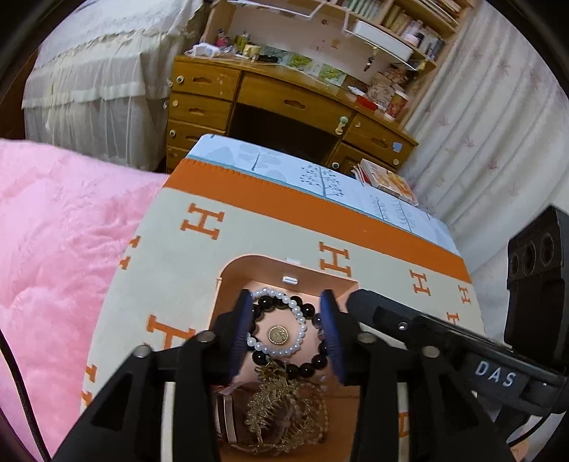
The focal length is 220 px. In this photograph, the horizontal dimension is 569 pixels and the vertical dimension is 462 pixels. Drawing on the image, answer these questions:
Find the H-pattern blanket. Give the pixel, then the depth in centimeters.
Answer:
[213, 256], 22.8 centimeters

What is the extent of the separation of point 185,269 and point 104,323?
104 mm

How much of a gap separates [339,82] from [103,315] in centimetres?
150.2

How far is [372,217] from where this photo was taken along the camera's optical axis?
1.248ft

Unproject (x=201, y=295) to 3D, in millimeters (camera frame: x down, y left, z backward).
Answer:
(52, 79, -198)

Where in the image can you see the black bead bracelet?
[313,362]

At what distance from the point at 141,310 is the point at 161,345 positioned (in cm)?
3.9

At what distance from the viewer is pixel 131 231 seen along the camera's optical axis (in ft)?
1.114

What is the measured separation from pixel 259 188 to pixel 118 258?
0.891ft

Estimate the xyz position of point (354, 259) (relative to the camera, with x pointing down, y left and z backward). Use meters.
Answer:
(0.026, -0.100, -0.294)

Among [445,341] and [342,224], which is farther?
[342,224]

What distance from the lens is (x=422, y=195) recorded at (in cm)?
79.9

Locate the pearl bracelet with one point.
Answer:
(298, 330)

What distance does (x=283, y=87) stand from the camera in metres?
0.736

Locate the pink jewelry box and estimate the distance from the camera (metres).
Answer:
[341, 284], 0.212 metres

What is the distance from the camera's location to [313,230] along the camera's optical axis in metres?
0.302

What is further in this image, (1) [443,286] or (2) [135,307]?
(1) [443,286]

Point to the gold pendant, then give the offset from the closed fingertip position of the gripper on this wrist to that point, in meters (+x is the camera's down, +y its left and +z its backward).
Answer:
(277, 335), offset (0.056, 0.005, -0.066)

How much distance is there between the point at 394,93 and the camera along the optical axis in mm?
829

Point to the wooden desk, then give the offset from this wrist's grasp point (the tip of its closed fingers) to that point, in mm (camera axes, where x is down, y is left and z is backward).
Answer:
[284, 103], offset (-612, -7, -658)

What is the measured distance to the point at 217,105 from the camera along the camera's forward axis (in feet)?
2.637

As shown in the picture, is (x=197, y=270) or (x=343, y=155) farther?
(x=343, y=155)

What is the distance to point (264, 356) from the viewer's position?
165mm
